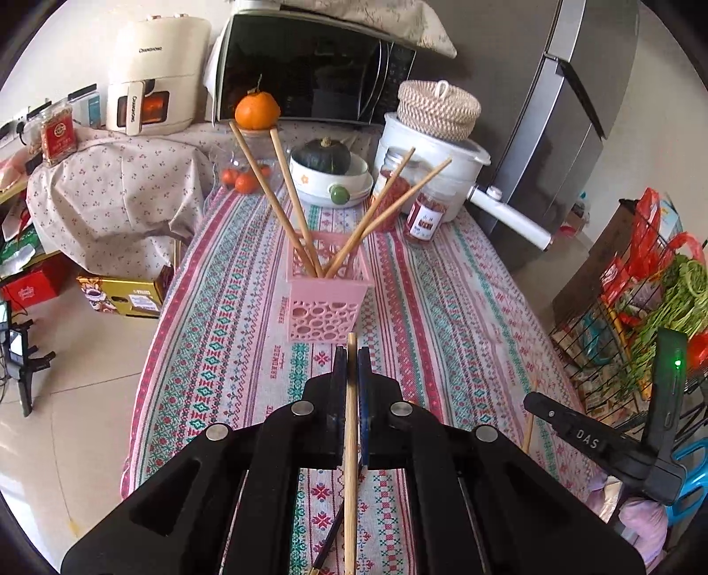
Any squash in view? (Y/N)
Y
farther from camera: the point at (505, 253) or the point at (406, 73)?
the point at (505, 253)
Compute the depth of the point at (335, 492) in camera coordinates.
196 mm
